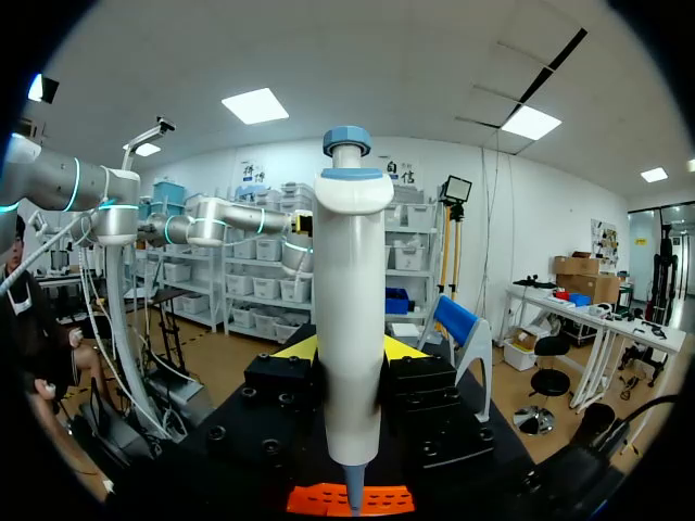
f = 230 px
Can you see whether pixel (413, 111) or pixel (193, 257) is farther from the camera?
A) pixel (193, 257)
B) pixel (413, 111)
A
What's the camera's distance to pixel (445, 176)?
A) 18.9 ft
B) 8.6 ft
B
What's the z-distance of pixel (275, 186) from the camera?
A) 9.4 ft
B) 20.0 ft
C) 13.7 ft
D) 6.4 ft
A
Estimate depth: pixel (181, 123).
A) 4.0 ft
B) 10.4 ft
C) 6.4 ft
C
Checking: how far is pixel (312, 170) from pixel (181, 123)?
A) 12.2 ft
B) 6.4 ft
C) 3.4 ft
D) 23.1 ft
B
